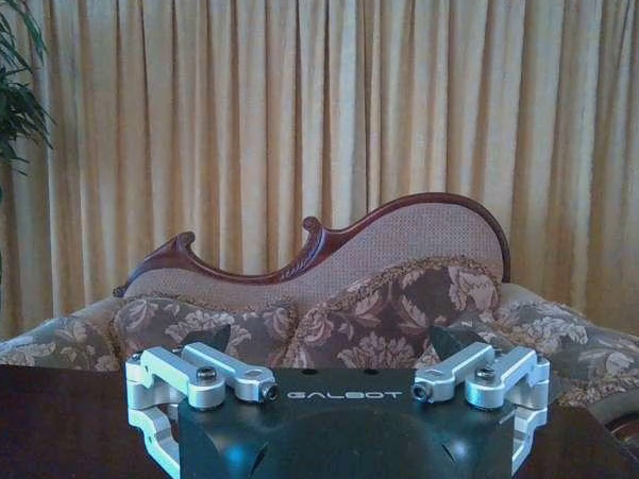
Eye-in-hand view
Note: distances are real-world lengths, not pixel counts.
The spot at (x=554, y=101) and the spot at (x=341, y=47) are 44.4 in apart.
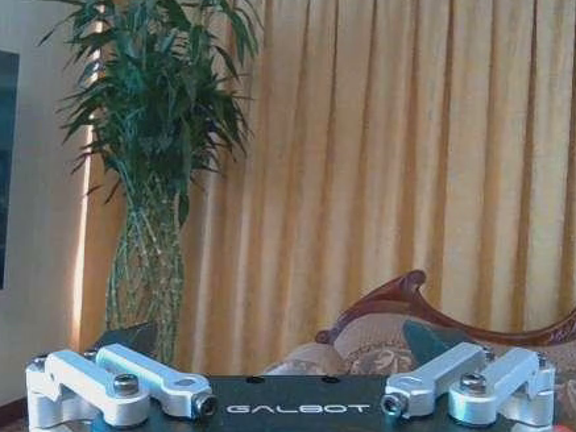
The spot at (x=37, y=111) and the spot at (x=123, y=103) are 32.4 in apart.
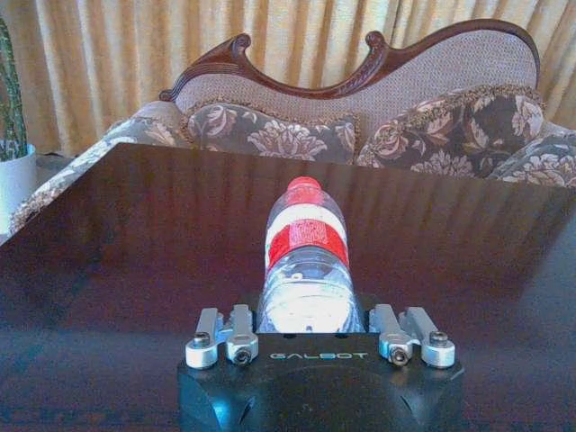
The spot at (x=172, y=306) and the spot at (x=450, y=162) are 55.8 in apart.
